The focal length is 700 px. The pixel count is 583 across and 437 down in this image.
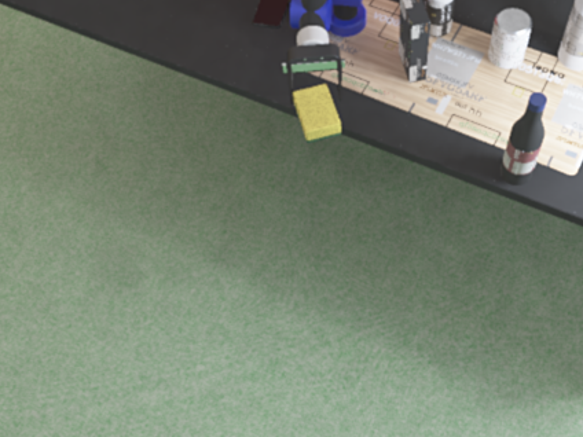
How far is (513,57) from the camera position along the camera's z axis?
4.690 feet

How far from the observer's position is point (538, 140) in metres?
1.207

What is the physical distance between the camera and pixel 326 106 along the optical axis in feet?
4.282

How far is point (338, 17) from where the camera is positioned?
1531mm

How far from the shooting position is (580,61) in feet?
4.656

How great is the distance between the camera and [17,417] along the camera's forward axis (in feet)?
6.685

